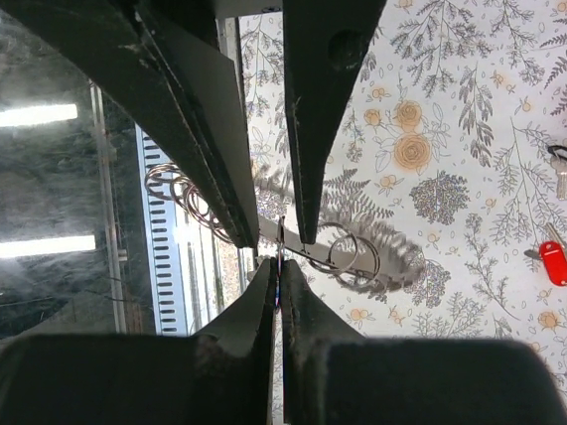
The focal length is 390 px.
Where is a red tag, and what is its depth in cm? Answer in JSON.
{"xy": [551, 251], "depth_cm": 41.2}
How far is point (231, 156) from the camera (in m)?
0.118
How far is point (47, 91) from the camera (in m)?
0.468
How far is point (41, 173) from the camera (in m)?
0.477
